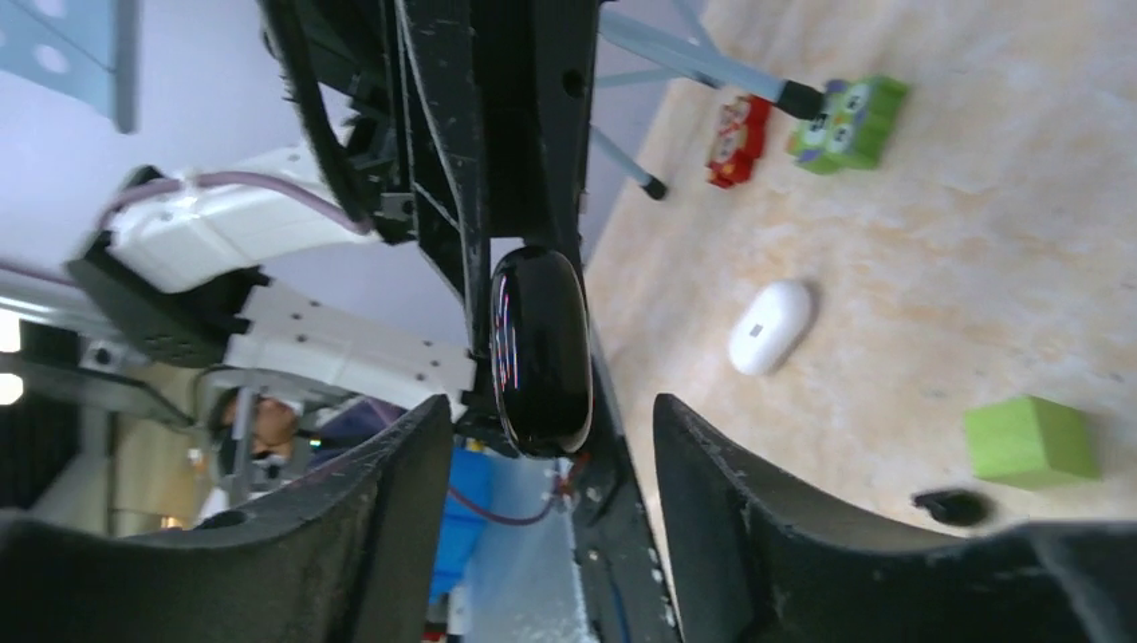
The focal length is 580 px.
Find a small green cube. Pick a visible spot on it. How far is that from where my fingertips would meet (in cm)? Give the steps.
Where the fingertips would meet: at (553, 405), depth: about 14.9 cm
Small green cube: at (1029, 436), depth: about 19.3 cm
Ahead = object depth - fingertip depth = 19.3 - 14.9 = 4.4 cm
Right of the fingertips: about 15.9 cm
Down from the fingertips: about 1.7 cm
Straight-line distance = sqrt(ahead^2 + right^2 + down^2) = sqrt(4.4^2 + 15.9^2 + 1.7^2) = 16.6 cm
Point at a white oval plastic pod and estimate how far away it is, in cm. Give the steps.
Location: (767, 331)
Edges: (740, 370), (802, 284)
Apparent span = sqrt((802 - 740)^2 + (370 - 284)^2) = 106 px
True span: about 6.4 cm
Distance = focal length * true span / apparent span = 580 * 6.4 / 106 = 35.0 cm
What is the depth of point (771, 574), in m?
0.063
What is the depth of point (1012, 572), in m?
0.034
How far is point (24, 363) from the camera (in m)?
0.802
